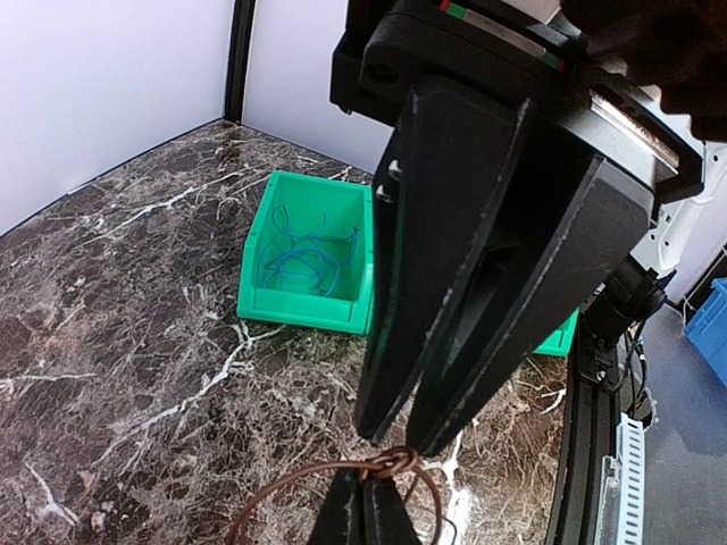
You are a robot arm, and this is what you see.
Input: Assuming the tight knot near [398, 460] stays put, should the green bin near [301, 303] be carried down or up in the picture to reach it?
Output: Down
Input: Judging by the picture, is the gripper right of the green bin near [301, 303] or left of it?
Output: Right
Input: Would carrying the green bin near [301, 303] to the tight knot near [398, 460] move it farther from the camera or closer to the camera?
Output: Closer
